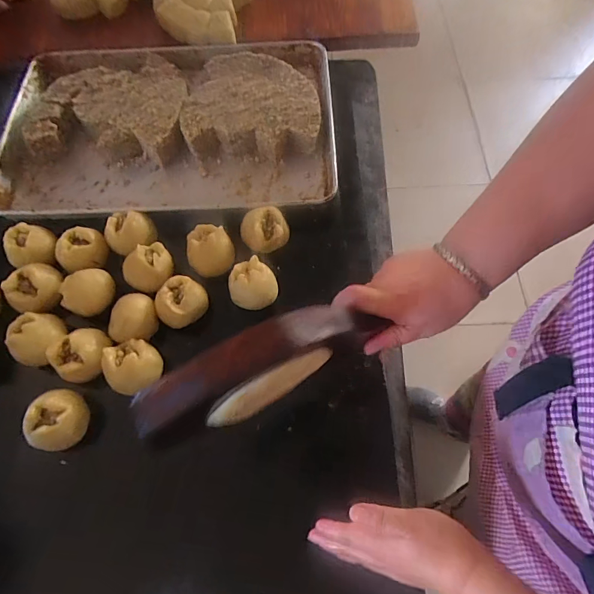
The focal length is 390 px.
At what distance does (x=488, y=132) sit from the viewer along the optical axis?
198.0 centimetres

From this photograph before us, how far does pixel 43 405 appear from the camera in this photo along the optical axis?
0.503m

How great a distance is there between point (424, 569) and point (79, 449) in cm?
46.9

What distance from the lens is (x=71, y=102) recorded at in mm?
729

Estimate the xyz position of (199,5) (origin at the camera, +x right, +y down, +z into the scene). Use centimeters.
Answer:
(-20.1, -60.0, 79.3)

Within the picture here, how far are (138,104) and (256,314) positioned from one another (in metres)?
0.467

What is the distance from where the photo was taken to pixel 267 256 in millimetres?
631

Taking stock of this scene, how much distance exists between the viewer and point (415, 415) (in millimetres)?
1151

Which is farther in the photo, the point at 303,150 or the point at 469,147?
the point at 469,147

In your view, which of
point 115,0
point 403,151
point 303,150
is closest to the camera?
point 303,150

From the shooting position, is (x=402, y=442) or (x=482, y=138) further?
(x=482, y=138)

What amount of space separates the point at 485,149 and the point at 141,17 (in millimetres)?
1734

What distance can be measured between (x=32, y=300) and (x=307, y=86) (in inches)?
23.46

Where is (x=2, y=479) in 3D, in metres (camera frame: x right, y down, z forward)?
(-0.405, 0.250, 0.529)

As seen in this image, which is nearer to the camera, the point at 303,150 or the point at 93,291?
the point at 93,291

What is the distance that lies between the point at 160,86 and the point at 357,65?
410mm

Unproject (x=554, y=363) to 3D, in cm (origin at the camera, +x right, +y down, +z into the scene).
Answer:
(23.2, 6.0, 34.8)

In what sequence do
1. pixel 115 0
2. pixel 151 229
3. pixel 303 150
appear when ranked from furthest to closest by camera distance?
pixel 115 0 > pixel 303 150 > pixel 151 229

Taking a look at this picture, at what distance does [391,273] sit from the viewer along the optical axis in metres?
0.364

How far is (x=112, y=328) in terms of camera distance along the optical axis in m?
0.553

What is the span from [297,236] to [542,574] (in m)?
0.546

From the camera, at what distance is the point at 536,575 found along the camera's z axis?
0.438 m

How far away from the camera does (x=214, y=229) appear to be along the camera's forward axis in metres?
0.607
